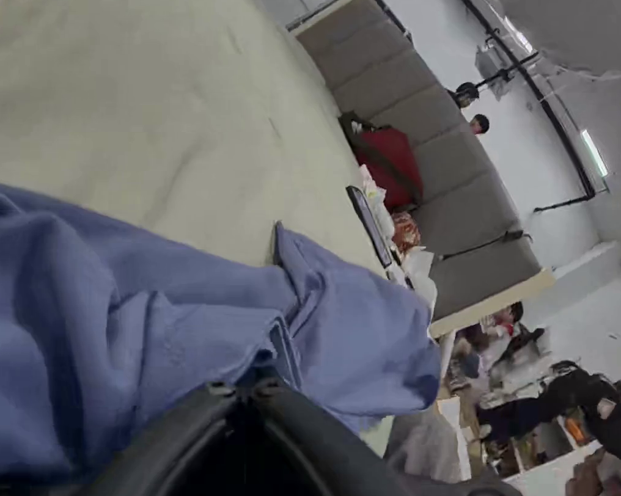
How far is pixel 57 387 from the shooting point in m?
0.073

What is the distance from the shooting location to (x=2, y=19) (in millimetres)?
81

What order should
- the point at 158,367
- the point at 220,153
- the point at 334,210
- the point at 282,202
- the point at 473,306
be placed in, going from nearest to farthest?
the point at 158,367 → the point at 220,153 → the point at 282,202 → the point at 334,210 → the point at 473,306

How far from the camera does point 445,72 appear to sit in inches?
234.80

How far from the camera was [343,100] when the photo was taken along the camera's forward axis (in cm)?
108.2

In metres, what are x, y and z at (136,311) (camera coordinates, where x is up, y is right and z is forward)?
(-0.021, -0.054, 0.099)

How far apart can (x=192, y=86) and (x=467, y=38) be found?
7638 mm

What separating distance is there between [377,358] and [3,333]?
0.185 metres

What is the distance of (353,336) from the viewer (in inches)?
7.35

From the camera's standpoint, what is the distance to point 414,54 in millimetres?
1006

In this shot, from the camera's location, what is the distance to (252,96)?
34.6 centimetres

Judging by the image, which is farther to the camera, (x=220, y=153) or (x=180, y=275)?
(x=220, y=153)

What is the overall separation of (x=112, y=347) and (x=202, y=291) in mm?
43

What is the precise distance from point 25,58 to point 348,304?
0.197 m

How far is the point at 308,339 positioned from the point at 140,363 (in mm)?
86

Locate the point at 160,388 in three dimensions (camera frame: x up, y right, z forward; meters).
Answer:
(-0.044, -0.043, 0.093)

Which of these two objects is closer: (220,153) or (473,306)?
(220,153)

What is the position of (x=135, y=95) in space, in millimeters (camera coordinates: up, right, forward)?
(80, -90, 154)

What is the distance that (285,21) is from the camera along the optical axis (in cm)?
245.7

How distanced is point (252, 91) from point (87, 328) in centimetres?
33.6

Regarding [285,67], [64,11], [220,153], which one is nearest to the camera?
[64,11]

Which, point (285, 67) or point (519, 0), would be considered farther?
point (519, 0)

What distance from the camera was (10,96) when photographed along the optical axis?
0.269 ft
